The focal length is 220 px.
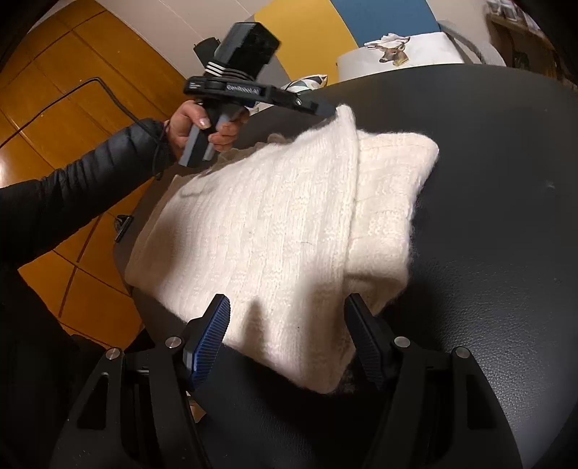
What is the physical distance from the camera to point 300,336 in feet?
0.406

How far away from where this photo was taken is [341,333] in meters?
0.119

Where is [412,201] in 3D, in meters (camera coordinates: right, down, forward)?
(0.085, -0.026, 0.131)

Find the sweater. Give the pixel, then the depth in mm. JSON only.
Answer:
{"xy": [274, 223], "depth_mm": 183}

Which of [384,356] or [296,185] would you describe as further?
[296,185]

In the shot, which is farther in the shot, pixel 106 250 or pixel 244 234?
pixel 106 250

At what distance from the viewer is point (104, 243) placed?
102.0 centimetres

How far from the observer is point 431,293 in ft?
0.358

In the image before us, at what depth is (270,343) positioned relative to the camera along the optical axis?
132 millimetres

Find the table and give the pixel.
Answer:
(487, 234)

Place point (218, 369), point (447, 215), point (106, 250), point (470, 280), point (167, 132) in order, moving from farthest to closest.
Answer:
1. point (106, 250)
2. point (167, 132)
3. point (218, 369)
4. point (447, 215)
5. point (470, 280)

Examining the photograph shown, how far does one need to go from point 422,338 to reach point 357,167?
0.133 meters

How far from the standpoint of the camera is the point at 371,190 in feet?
0.493

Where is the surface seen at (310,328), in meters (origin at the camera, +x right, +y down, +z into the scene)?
(0.015, 0.051, 0.123)

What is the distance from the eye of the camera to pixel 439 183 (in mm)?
138

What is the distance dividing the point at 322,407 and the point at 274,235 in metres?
0.134

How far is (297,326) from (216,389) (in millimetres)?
108

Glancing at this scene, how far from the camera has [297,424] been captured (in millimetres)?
111

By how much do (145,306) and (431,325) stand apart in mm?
398
